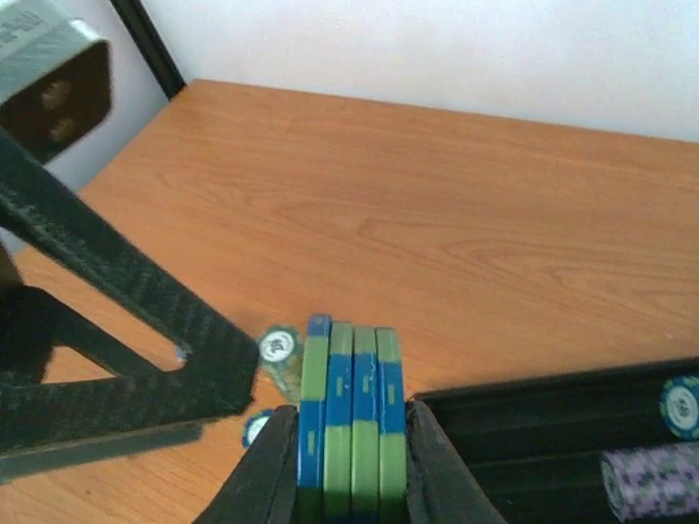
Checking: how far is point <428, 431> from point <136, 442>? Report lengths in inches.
About 5.6 in

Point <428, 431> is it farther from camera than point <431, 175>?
Nope

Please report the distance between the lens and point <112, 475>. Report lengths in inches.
About 17.9 in

